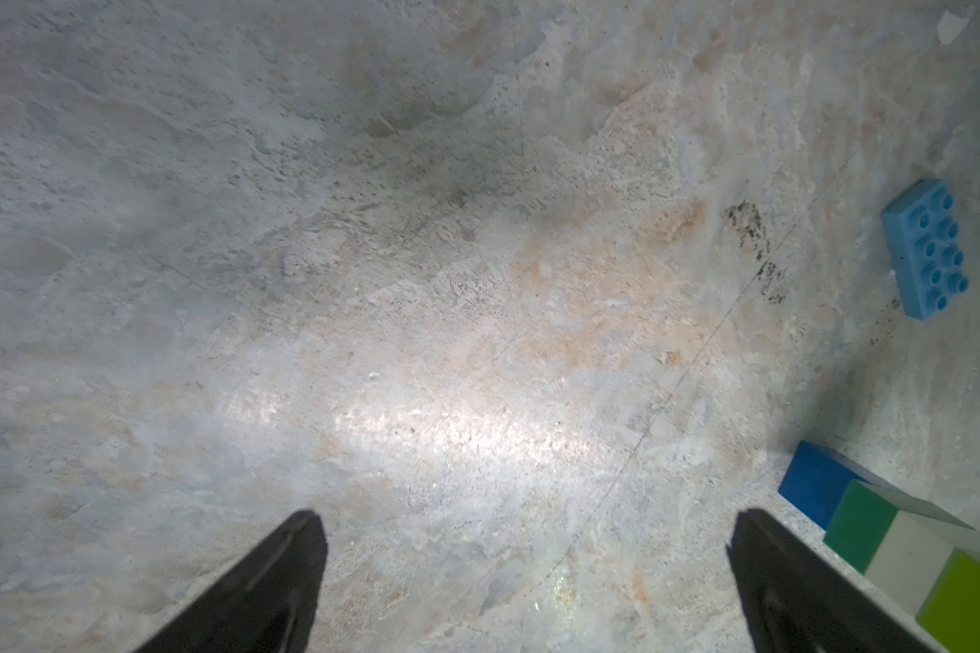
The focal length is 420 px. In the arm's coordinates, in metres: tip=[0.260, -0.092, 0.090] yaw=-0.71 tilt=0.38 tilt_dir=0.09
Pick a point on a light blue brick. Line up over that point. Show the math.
Light blue brick: pixel (925, 251)
Where the gripper would land: (474, 376)
Offset right in the image: about 0.232 m
Offset up in the image: about 0.043 m
Image right, in the arm's axes = (cos(yaw), sin(yaw)) = (cos(-0.71), sin(-0.71)) = (0.758, -0.652)
Image up, in the arm's axes = (-sin(yaw), cos(yaw)) = (0.652, 0.758)
Move = offset right * image right + offset up * image up = 0.232 * (0.758, -0.652) + 0.043 * (0.652, 0.758) = (0.204, -0.119) m
New position = tip + move = (0.260, -0.092) + (0.204, -0.119) = (0.464, -0.211) m
Length of the move = sqrt(0.204^2 + (-0.119)^2) = 0.236 m
Lined up already (within 0.02 m)? 0.236 >= 0.02, so no
